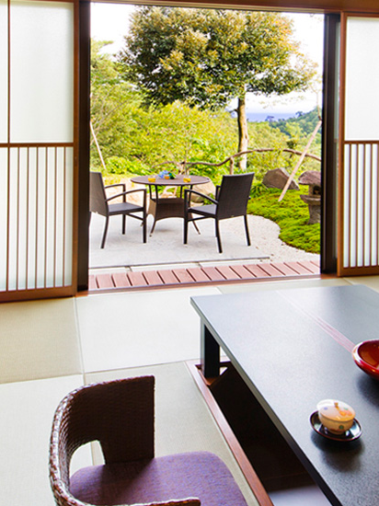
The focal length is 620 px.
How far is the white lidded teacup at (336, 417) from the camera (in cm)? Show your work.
Edge pixels: (317, 412), (355, 412)
Real size ~ 10.5 cm
Size in pixels = 355 - 317 = 38 px
Distance = focal length * real size / size in pixels = 620 * 10.5 / 38 = 171.3 cm
